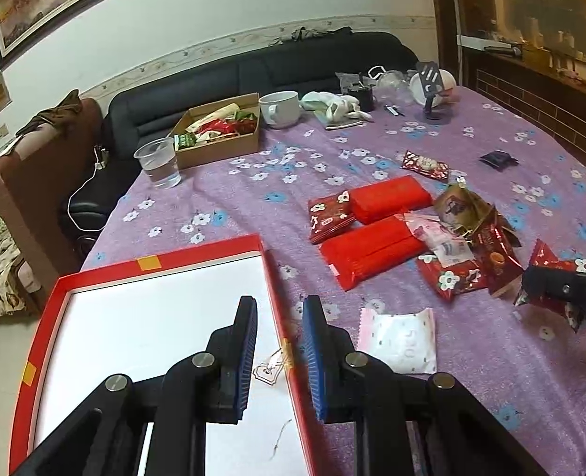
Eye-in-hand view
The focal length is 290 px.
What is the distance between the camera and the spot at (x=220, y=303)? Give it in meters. approximately 0.261 m
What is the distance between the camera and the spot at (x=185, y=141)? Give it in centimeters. approximately 55.3 cm
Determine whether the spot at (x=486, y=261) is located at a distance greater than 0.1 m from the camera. yes
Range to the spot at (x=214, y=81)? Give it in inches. approximately 52.5 in
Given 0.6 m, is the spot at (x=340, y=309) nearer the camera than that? yes
